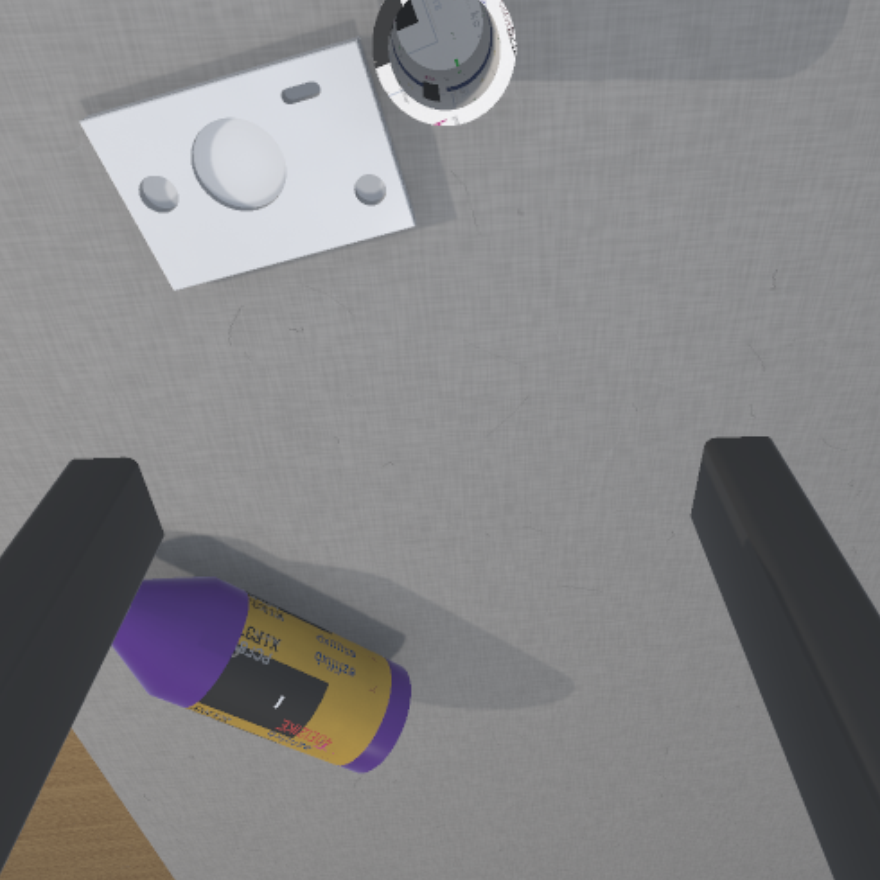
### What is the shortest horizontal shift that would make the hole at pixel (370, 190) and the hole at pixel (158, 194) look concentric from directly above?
7.7 cm

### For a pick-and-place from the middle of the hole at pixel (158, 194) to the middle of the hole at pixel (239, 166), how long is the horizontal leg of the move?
3.2 cm

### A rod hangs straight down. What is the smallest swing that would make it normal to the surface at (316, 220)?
0 degrees

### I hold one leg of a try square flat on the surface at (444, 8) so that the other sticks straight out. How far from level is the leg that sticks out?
90 degrees

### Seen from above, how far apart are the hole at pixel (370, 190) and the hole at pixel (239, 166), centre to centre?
4.7 cm

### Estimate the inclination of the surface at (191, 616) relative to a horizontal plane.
73 degrees

